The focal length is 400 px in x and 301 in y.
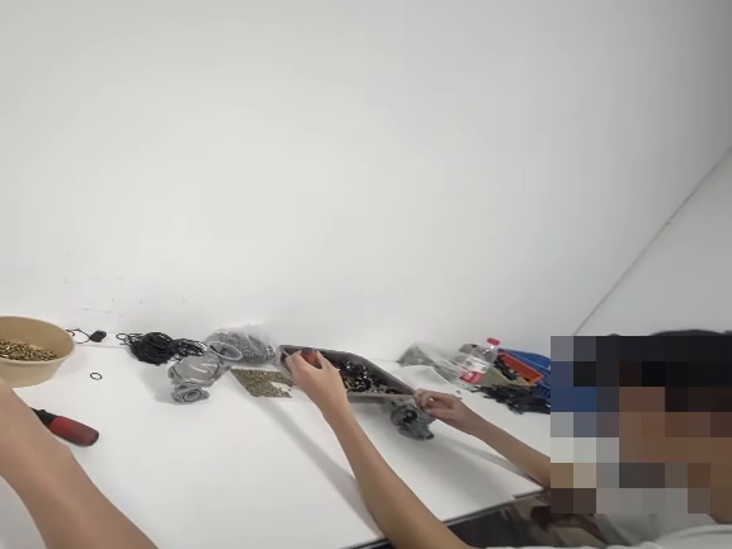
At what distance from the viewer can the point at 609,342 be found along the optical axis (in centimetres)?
78.4

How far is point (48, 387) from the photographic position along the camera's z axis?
0.439 metres

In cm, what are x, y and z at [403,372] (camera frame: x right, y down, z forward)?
(7.7, 34.1, 121.7)

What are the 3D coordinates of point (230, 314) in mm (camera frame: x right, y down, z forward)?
(-311, 133, 924)

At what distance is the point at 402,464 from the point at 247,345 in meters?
0.381

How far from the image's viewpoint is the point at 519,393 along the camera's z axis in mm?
1703

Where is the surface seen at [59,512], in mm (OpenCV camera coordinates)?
(-220, 243, 253)

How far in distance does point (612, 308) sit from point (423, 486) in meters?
1.781

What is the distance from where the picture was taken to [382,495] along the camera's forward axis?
578mm

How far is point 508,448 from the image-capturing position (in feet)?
3.181

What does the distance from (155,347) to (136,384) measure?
0.102 metres

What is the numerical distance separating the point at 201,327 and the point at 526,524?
3.949 feet

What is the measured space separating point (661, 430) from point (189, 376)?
634 millimetres

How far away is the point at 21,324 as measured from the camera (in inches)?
19.10

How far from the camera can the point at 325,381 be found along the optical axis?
681 millimetres

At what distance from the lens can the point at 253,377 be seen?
801 mm

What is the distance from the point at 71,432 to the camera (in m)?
0.380
